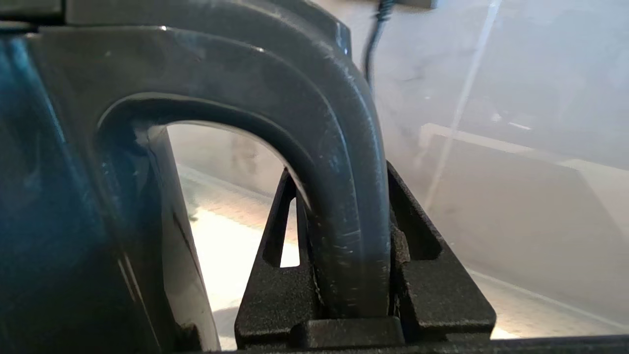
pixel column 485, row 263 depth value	332 millimetres.
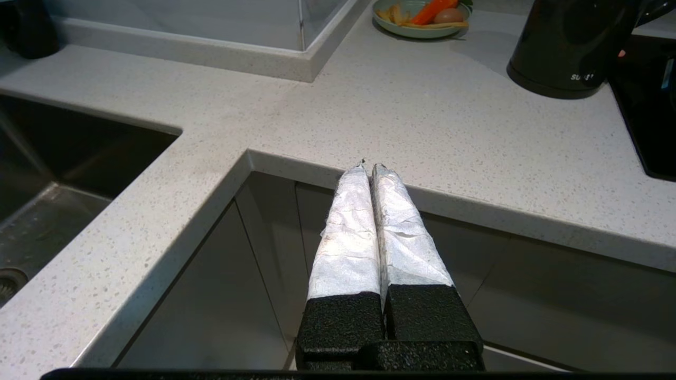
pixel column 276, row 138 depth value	455 millimetres.
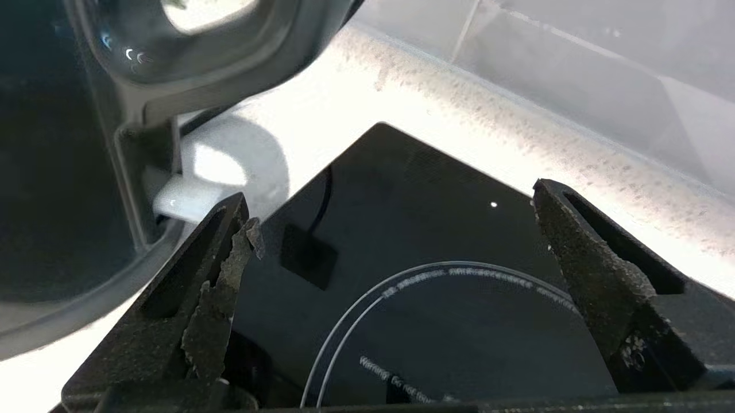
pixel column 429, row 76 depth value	344 millimetres.
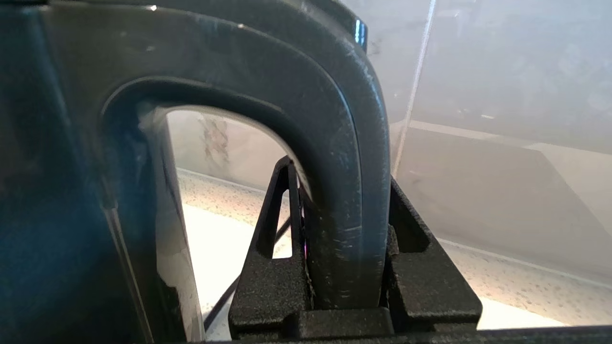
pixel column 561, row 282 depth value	303 millimetres.
